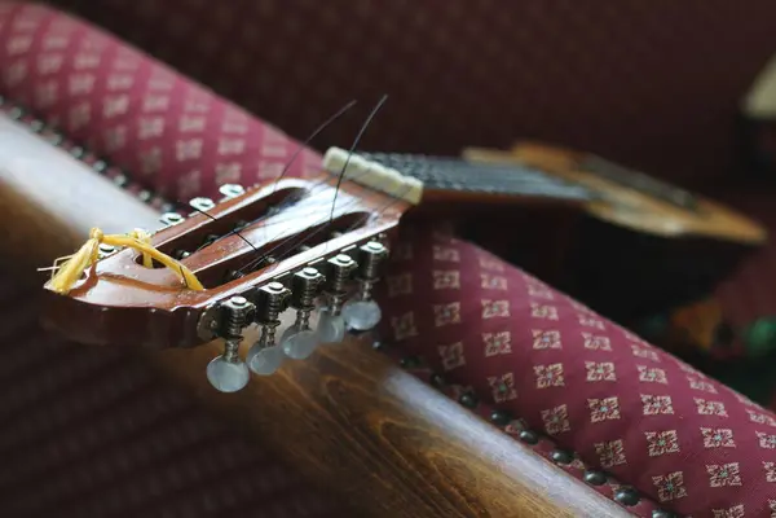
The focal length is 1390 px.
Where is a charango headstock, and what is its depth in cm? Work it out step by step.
Position in the image: (241, 271)
Edge pixels: (47, 325), (419, 198)
Size in pixels = sqrt((419 - 47)^2 + (325 - 198)^2) = 393 px
True size: about 12.5 cm
Distance from the camera = focal length * true size / size in pixels = 1390 * 12.5 / 393 = 44.2 cm
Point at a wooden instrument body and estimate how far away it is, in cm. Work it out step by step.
Position in the image: (631, 200)
Edge pixels: (471, 148), (761, 244)
Size in pixels = sqrt((761 - 471)^2 + (244 - 148)^2) = 305 px
True size: about 17.6 cm
Distance from the camera = focal length * true size / size in pixels = 1390 * 17.6 / 305 = 80.2 cm
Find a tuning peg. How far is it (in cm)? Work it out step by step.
Position in the image: (232, 336)
Edge pixels: (225, 391), (238, 297)
Size in pixels = sqrt((238 - 225)^2 + (391 - 297)^2) = 95 px
True size: about 2.9 cm
Distance from the camera = focal length * true size / size in pixels = 1390 * 2.9 / 95 = 42.4 cm
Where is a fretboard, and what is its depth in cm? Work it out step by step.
Position in the image: (477, 176)
Edge pixels: (358, 153), (591, 194)
Size in pixels = sqrt((591 - 358)^2 + (194 - 153)^2) = 237 px
True size: about 10.8 cm
Distance from the camera = focal length * true size / size in pixels = 1390 * 10.8 / 237 = 63.3 cm
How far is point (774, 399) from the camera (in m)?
0.734
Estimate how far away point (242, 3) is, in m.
0.682
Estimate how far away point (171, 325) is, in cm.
40.8
